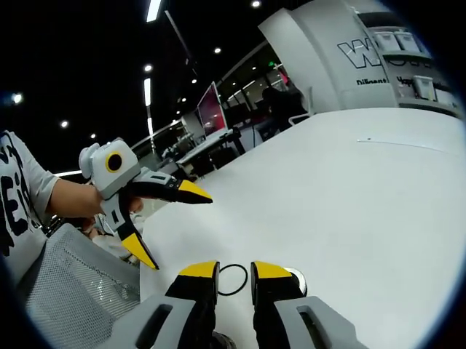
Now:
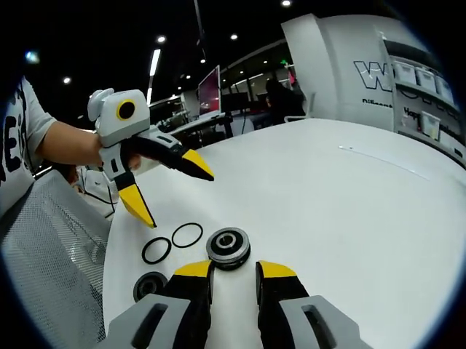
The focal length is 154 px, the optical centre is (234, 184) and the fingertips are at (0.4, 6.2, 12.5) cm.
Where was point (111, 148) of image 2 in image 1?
[110, 200]
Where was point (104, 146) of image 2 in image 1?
[104, 198]
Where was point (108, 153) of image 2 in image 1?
[108, 205]
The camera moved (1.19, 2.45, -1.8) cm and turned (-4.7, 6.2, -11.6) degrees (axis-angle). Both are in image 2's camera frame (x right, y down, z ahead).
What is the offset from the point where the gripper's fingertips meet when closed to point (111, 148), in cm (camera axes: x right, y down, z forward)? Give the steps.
Same point in image 1: (110, 200)
Lens distortion: too large to triangulate
Depth by eye ~ 14.9 cm
Right of the camera ~ -15.9 cm
Down from the camera ~ -4.7 cm
From the fingertips = (right, down, depth) - fingertips = (-15.9, -4.7, 14.9) - (0.4, 6.2, 12.5) = (-16.3, -10.9, 2.4) cm
Would closing now pinch that exact spot? no
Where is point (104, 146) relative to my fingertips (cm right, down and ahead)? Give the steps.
Same point in image 1: (104, 198)
Lens distortion: too large to triangulate
Depth by eye ~ 14.3 cm
Right of the camera ~ -16.9 cm
Down from the camera ~ -5.0 cm
From the fingertips = (right, down, depth) - fingertips = (-16.9, -5.0, 14.3) - (0.4, 6.2, 12.5) = (-17.3, -11.2, 1.8) cm
Would closing now pinch that exact spot? no
